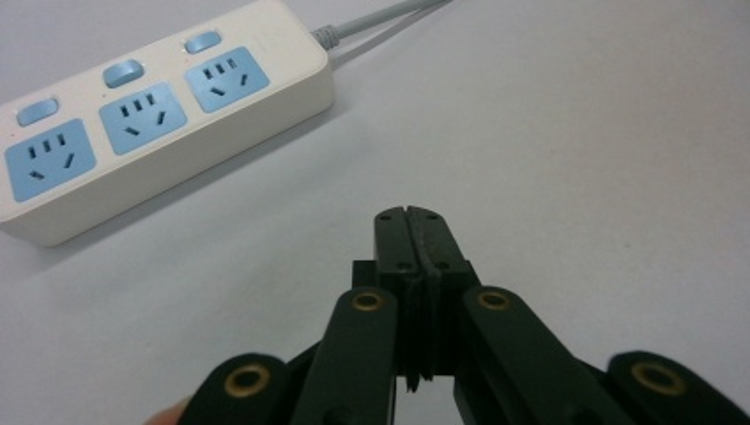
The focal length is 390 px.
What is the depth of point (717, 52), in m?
0.232
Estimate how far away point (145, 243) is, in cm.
18.1
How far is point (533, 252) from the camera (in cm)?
17.5
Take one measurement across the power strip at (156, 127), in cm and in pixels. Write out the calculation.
Physical size ≈ 7.0 cm
Opposite edges: (122, 58), (183, 180)
Size in pixels = sqrt((183 - 122)^2 + (180 - 58)^2) = 136 px
